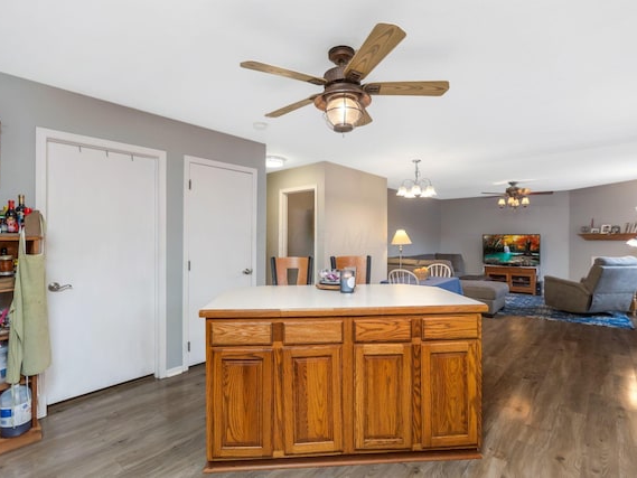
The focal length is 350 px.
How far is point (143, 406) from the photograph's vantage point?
8.57ft

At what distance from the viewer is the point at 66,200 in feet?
8.63

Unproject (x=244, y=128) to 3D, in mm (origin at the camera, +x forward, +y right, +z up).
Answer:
(3387, -719, 1083)

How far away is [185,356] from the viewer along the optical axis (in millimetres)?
3290

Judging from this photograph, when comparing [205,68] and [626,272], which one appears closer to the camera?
[205,68]

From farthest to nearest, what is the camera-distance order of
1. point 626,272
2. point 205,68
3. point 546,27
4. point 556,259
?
point 556,259 → point 626,272 → point 205,68 → point 546,27

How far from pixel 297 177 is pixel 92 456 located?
3882mm

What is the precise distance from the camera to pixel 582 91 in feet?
8.14

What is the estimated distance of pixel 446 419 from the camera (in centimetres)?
191

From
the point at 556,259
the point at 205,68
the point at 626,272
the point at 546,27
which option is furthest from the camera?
the point at 556,259

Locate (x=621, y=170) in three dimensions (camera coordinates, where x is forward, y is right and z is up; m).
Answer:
(5.38, 4.81, 1.08)

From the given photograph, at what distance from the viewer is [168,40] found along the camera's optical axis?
6.34 feet

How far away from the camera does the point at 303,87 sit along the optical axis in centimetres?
250

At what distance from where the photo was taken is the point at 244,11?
65.8 inches

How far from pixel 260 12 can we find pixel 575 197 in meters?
8.26

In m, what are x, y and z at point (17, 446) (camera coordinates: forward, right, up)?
(2.12, -1.82, -1.25)

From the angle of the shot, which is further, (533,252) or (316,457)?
(533,252)

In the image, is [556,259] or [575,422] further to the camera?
[556,259]

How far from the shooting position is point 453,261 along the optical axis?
351 inches

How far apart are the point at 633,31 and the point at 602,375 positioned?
2814 millimetres

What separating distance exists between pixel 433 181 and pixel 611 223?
3750 mm

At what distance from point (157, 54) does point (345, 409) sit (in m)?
2.32

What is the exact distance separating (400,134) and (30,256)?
10.5 feet
